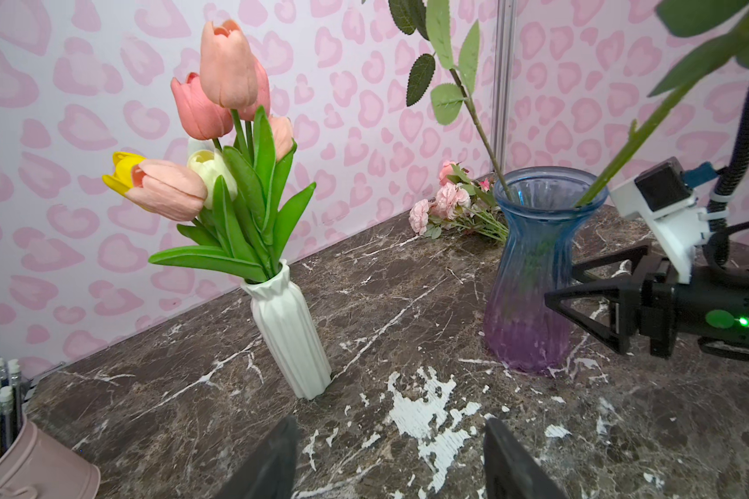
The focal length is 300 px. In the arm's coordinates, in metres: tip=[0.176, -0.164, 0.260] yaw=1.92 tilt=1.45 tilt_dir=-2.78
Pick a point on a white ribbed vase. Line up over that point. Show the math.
White ribbed vase: pixel (291, 335)
Where the gripper would land: below the picture
Offset right in the picture ≈ -0.126 m
Offset up in the picture ≈ 0.182 m
Picture right, in the arm's axes = (cos(yaw), sin(yaw)) = (cos(1.92), sin(1.92)) = (-0.342, 0.940)
Picture up, in the arm's axes = (-sin(yaw), cos(yaw)) = (-0.940, -0.342)
Move = offset right * picture right + offset up * picture up = -0.126 * (-0.342, 0.940) + 0.182 * (-0.940, -0.342) = (-0.128, -0.181) m
Target = tip + move = (0.176, -0.164) + (-0.128, -0.181) = (0.048, -0.345) m
Distance to move = sqrt((-0.128)^2 + (-0.181)^2) = 0.222 m
Lined up before the move (within 0.02 m)? 0.222 >= 0.02, so no
